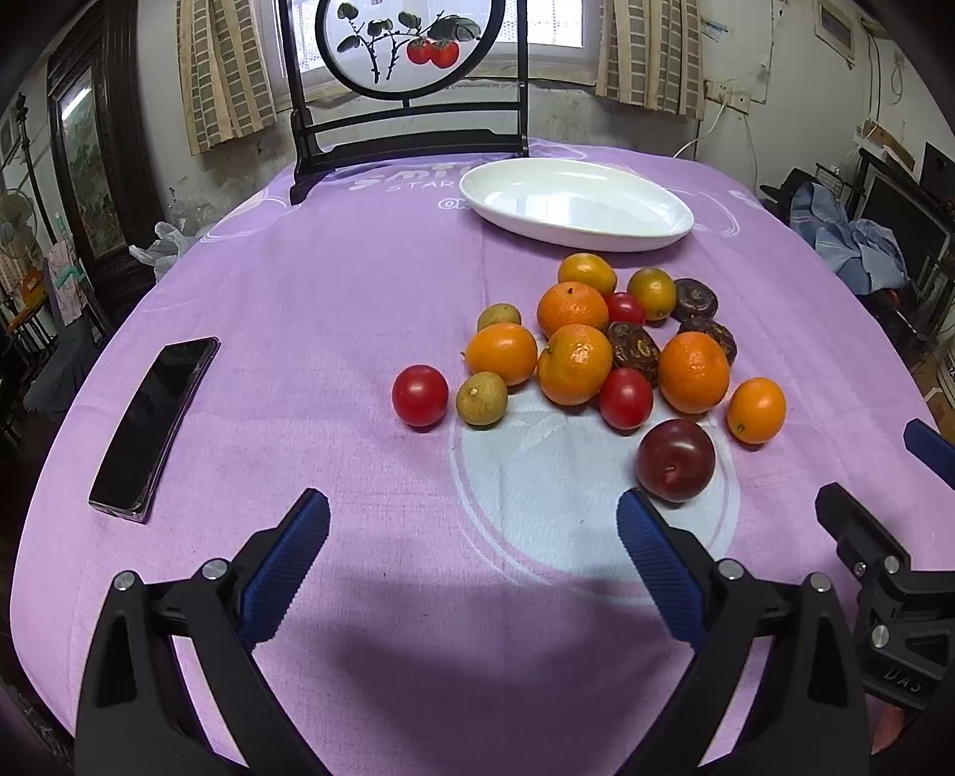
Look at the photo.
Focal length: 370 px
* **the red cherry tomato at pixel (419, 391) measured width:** 2.8 cm
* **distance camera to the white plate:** 37.2 cm
